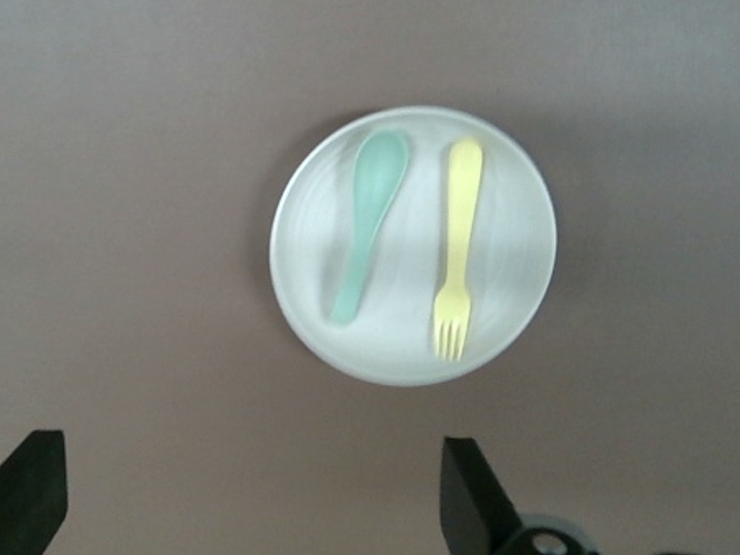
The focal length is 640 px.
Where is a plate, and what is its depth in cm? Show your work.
Position in the image: (385, 346)
Opposite edges: (270, 246), (555, 246)
Apparent size = 555 - 270 = 285 px
Actual size: about 20.1 cm
Depth = focal length * actual size / apparent size = 640 * 20.1 / 285 = 45.1 cm
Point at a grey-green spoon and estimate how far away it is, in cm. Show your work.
Position in the image: (382, 158)
Opposite edges: (330, 315), (392, 131)
Apparent size = sqrt((392 - 330)^2 + (315 - 131)^2) = 194 px
Actual size: about 14.2 cm
Depth = focal length * actual size / apparent size = 640 * 14.2 / 194 = 46.8 cm
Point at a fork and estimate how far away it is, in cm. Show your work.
Position in the image: (451, 307)
Opposite edges: (446, 359), (469, 138)
Apparent size = sqrt((469 - 446)^2 + (359 - 138)^2) = 222 px
Actual size: about 16.5 cm
Depth = focal length * actual size / apparent size = 640 * 16.5 / 222 = 47.6 cm
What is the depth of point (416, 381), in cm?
47.5
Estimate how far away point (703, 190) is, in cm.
46.1
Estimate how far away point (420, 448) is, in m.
0.511
